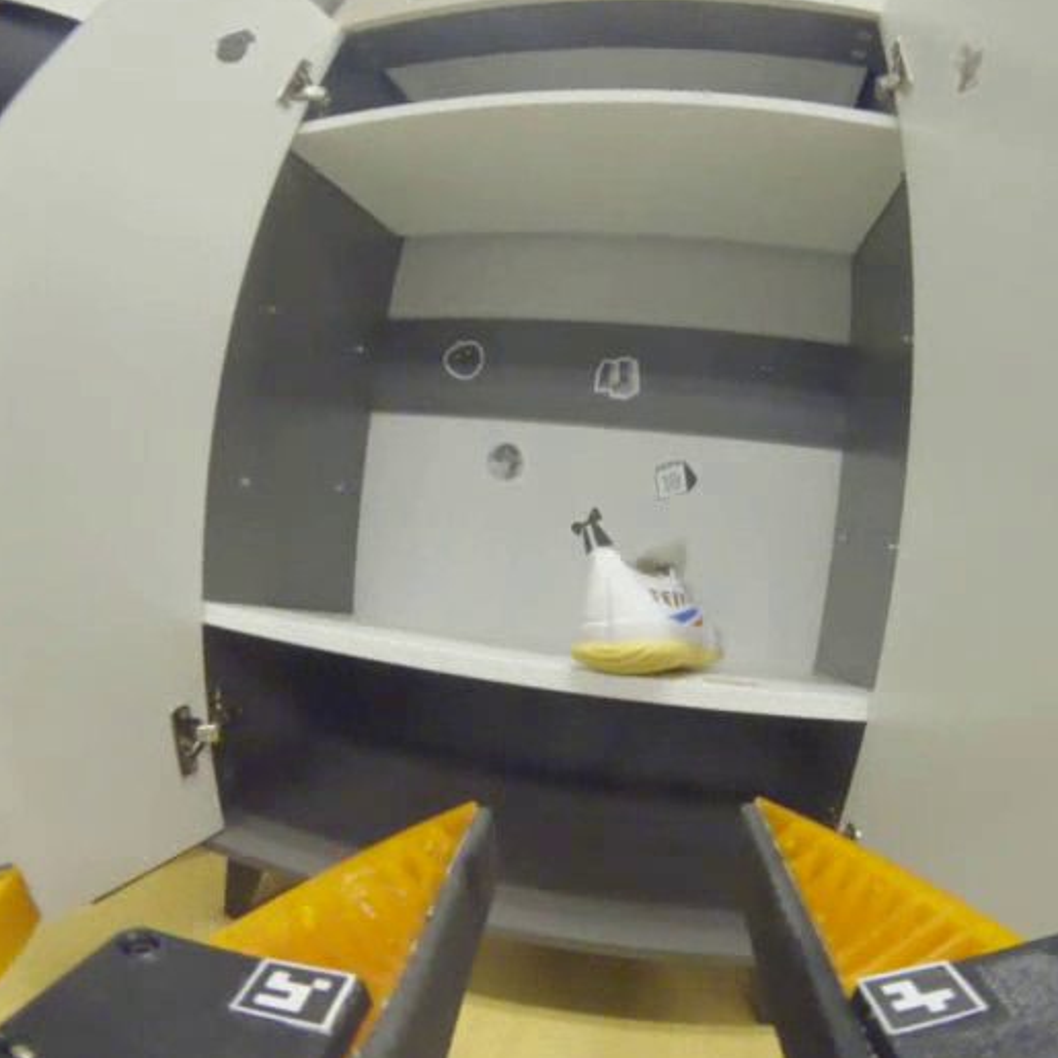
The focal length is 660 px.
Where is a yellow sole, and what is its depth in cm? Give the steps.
Pixel: (662, 654)
Endpoints: (574, 657), (718, 657)
Size in the image = 718 - 574 = 144 px
Physical size ~ 8.4 cm
Distance from the camera = focal length * physical size / size in the image = 660 * 8.4 / 144 = 38.5 cm
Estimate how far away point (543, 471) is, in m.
0.66
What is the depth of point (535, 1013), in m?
0.41
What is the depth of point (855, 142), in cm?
38.4
